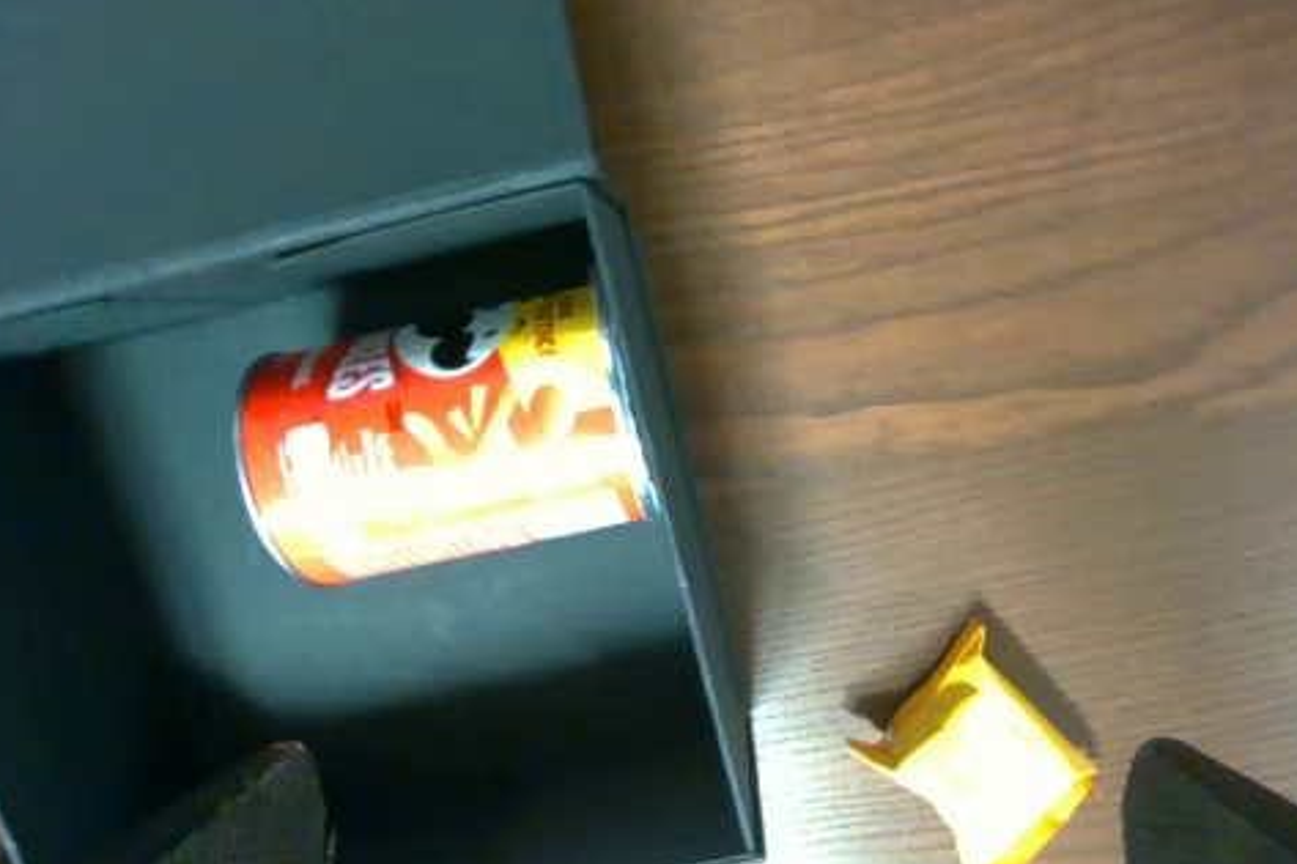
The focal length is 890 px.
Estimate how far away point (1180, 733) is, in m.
0.318
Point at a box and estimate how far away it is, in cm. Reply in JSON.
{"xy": [179, 182], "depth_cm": 21.0}
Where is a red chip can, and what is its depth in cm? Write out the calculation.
Position in the image: (434, 442)
Opposite edges: (242, 484), (619, 401)
Span in pixels = √((619 − 242)² + (484 − 401)²) = 386 px
Real span ≈ 9.8 cm
Depth = focal length × real span / span in pixels = 890 × 9.8 / 386 = 22.6 cm
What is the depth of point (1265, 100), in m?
0.273
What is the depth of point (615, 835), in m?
0.258
